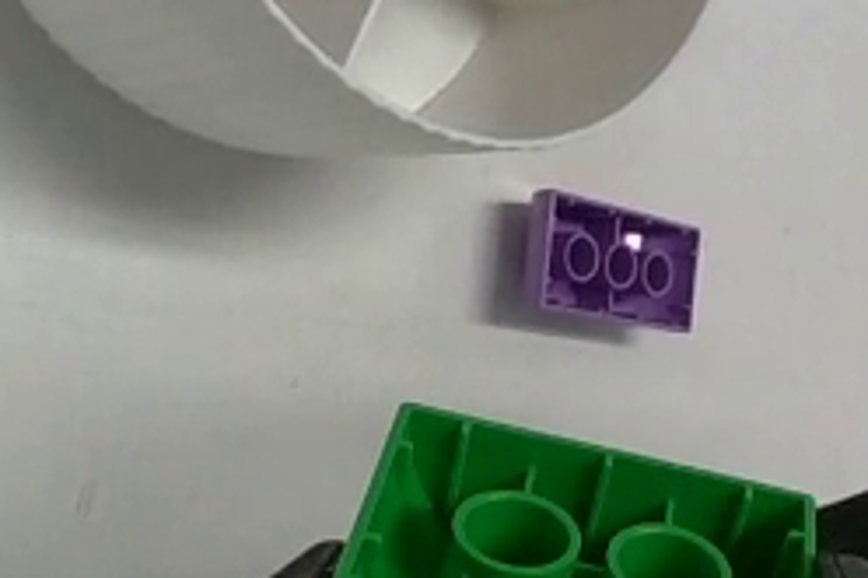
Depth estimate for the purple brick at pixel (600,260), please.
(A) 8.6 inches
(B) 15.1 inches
B
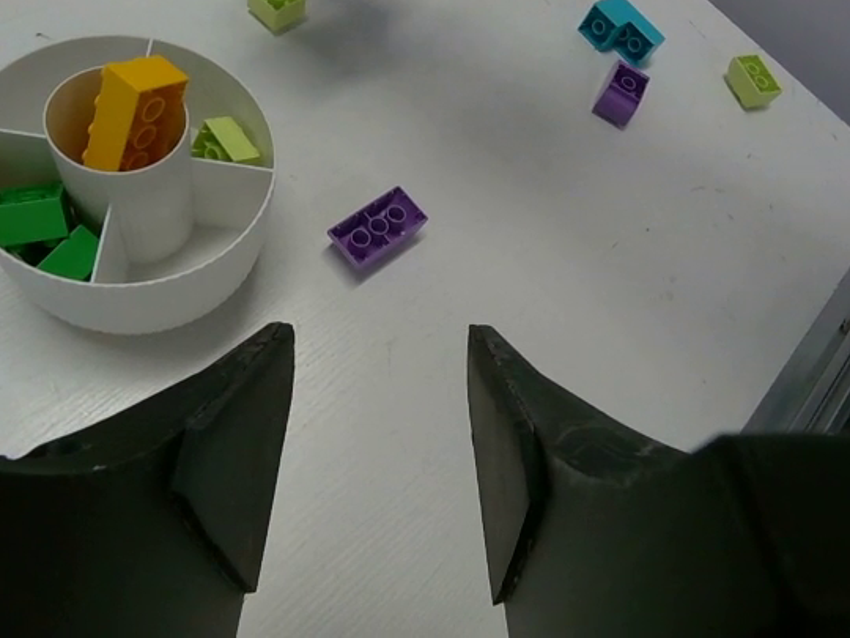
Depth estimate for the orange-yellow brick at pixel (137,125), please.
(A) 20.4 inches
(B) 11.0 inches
B
